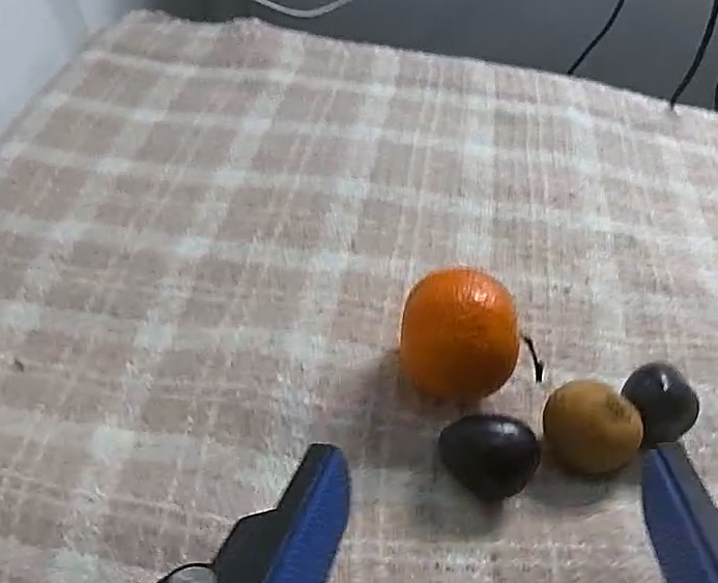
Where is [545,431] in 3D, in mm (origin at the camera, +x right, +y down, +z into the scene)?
(51, 39, 168)

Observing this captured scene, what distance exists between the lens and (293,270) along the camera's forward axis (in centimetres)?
21.4

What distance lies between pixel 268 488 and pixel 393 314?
71 mm

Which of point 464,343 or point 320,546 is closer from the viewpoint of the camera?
point 320,546

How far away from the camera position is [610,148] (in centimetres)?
27.7

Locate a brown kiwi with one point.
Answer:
(594,429)

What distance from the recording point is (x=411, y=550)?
0.491 feet

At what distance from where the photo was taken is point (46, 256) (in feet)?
0.689

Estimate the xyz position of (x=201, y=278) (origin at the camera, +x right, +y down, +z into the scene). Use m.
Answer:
(-0.053, -0.004, 0.209)

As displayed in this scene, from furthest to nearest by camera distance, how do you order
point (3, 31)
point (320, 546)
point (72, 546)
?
point (3, 31) > point (72, 546) > point (320, 546)

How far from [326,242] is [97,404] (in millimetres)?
96

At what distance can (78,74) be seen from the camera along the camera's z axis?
28.6cm

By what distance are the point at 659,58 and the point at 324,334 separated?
0.398 metres

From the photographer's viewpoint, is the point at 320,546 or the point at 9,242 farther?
the point at 9,242

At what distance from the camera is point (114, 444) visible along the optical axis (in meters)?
0.165

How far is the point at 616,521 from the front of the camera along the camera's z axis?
6.10 inches

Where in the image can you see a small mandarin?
[461,329]

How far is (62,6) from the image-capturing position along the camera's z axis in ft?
0.923

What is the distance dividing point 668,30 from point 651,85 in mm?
50
